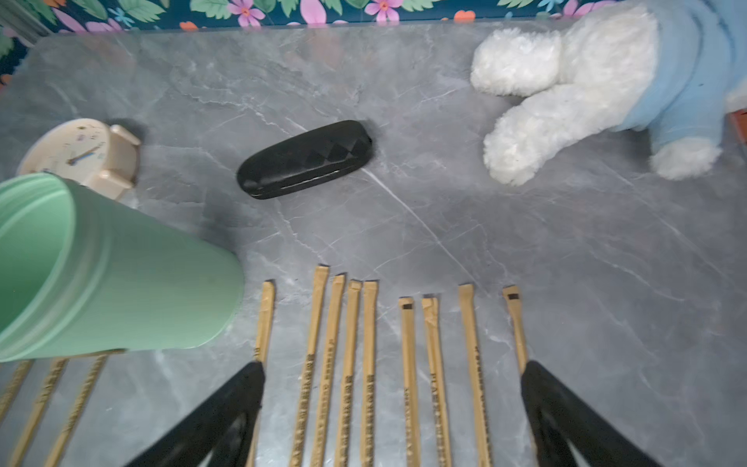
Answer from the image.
How wide do my fingers need to spread to hold the black oblong case? Report lengths in cm. Digits only. -> 6.1
Tell me how long the black oblong case is, end to end. Report lengths in cm. Digits only. -> 16.4
Distance of the black oblong case from the lens? Report lengths in cm. Digits only. -> 30.2
